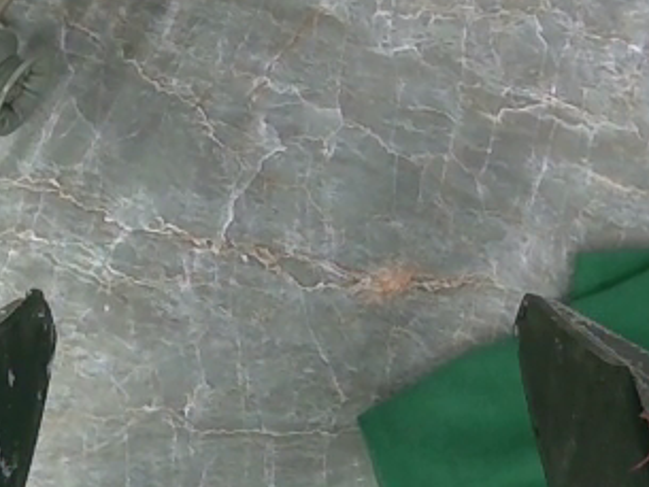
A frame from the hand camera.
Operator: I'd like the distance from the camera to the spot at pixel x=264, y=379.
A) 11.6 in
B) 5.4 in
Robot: A
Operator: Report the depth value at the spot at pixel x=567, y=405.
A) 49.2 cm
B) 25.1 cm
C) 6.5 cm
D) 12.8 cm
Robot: D
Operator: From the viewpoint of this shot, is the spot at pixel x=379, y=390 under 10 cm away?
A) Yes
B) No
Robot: B
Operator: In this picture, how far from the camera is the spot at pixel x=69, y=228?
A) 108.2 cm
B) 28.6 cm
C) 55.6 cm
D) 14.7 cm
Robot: B
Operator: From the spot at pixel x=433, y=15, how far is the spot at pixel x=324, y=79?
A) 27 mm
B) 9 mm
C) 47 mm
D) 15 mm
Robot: C
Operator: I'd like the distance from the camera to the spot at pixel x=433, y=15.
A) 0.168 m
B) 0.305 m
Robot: B
